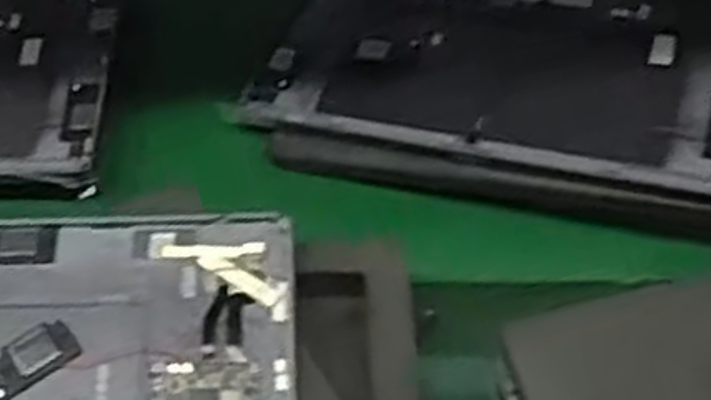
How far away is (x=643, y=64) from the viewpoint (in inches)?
22.81

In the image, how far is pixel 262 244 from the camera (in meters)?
0.470

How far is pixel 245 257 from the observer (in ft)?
1.533

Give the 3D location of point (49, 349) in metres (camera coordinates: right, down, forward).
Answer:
(-0.126, 0.062, 0.441)

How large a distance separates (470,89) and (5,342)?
0.276m

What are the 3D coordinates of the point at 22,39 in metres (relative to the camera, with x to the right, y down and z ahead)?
(-0.189, -0.092, 0.606)

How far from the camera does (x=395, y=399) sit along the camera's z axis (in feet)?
1.509

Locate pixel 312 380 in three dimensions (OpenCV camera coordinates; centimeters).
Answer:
(-1.7, 7.2, 43.6)

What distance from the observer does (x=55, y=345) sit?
1.449 feet

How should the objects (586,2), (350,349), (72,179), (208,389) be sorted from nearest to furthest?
(208,389)
(350,349)
(72,179)
(586,2)

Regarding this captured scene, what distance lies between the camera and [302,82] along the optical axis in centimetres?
59.9

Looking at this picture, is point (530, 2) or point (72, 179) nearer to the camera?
point (72, 179)

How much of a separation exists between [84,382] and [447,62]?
27.1 centimetres

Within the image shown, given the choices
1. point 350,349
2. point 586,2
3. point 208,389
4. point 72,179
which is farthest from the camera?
point 586,2

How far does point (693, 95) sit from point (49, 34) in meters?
0.343

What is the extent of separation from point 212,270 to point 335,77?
0.567 feet

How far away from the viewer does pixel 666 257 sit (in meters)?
0.514

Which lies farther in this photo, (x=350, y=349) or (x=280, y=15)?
(x=280, y=15)

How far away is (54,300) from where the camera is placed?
0.453m

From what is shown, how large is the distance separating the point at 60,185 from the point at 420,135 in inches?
7.31

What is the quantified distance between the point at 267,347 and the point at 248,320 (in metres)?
0.015

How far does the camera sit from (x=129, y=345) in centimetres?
44.3
